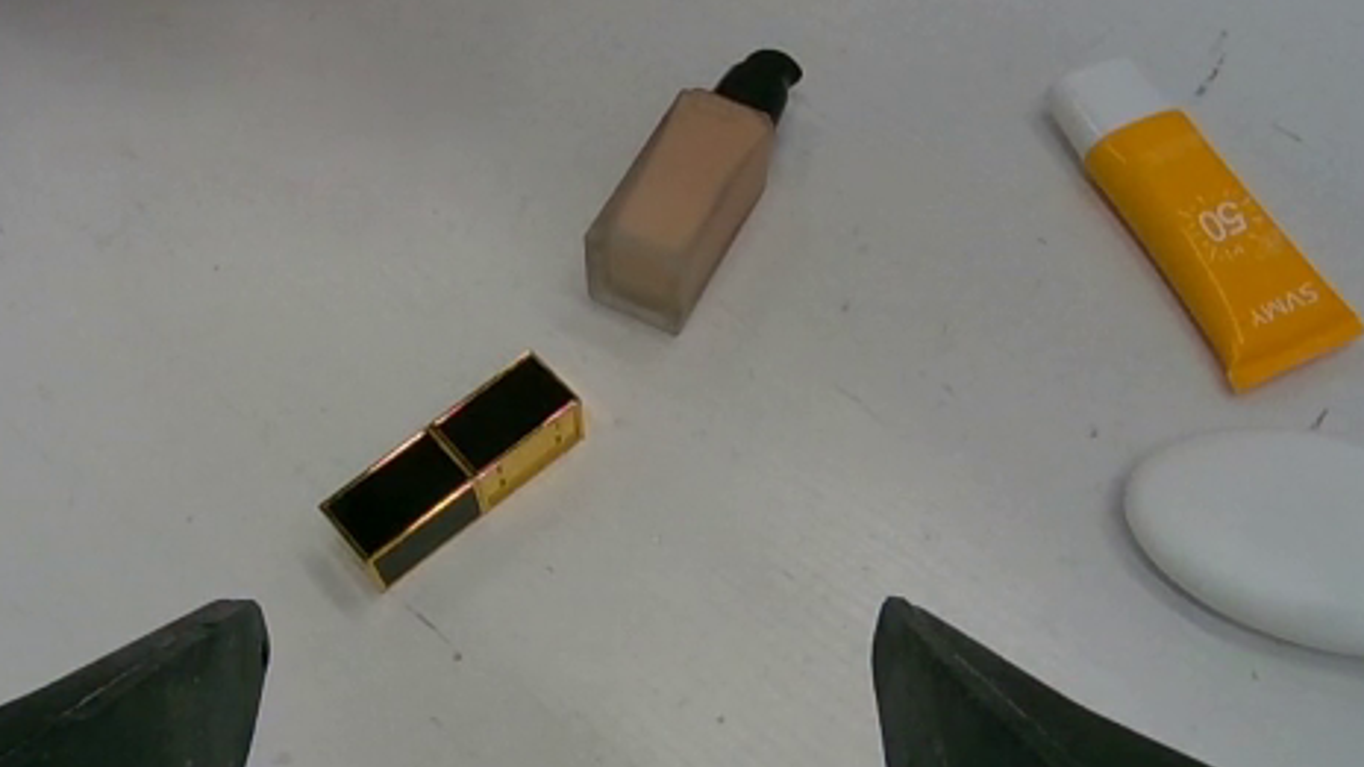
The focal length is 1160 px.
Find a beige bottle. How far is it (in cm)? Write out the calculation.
Pixel: (662, 236)
Endpoints: (643, 149), (747, 211)
Apparent size = √((747 - 643)² + (211 - 149)²) = 121 px
True size ≈ 3.6 cm
Depth = focal length · true size / apparent size = 1160 · 3.6 / 121 = 34.5 cm
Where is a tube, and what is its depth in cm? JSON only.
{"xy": [1250, 289], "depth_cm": 33.6}
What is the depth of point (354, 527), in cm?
30.6
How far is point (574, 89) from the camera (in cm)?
39.4
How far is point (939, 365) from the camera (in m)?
0.346
